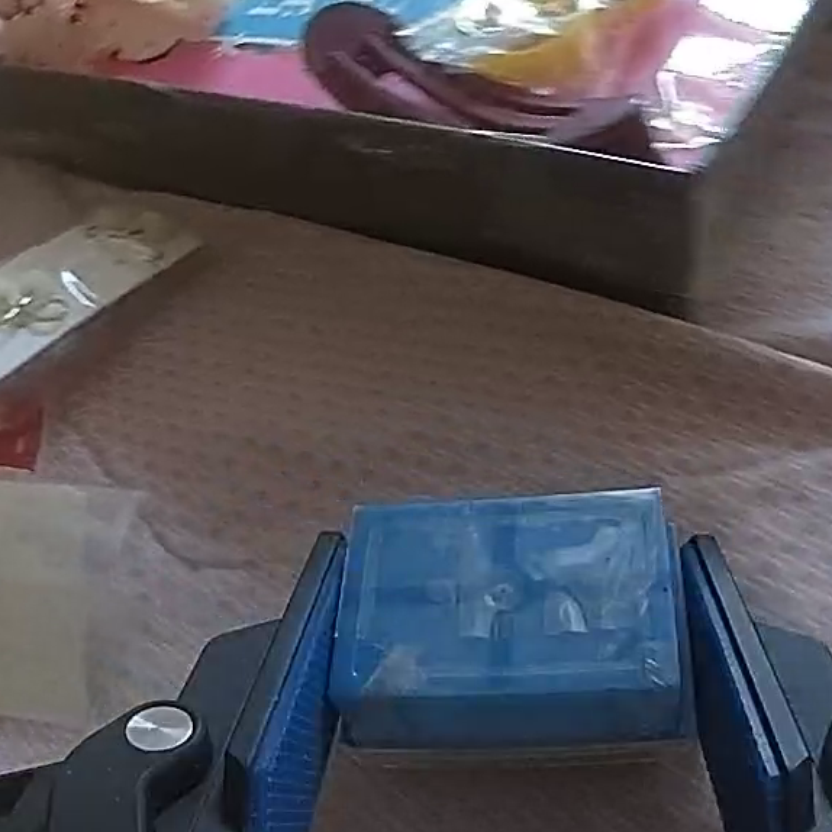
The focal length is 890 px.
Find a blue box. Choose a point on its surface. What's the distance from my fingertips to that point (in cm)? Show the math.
Where the fingertips would meet: at (522, 585), depth ≈ 12.9 cm
Blue box: at (487, 621), depth ≈ 10.0 cm
Ahead = object depth - fingertip depth = 10.0 - 12.9 = -2.9 cm
Right of the fingertips ≈ -0.4 cm
Down from the fingertips ≈ -0.4 cm
Total distance = sqrt(ahead^2 + right^2 + down^2) = sqrt((-2.9)^2 + (-0.4)^2 + (-0.4)^2) = 3.0 cm
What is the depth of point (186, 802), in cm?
7.0
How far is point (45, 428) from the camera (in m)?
0.163
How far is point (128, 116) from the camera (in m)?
0.191
